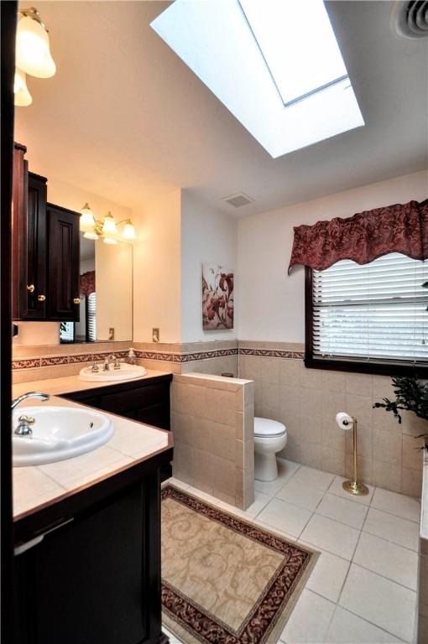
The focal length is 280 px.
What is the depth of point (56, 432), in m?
1.069
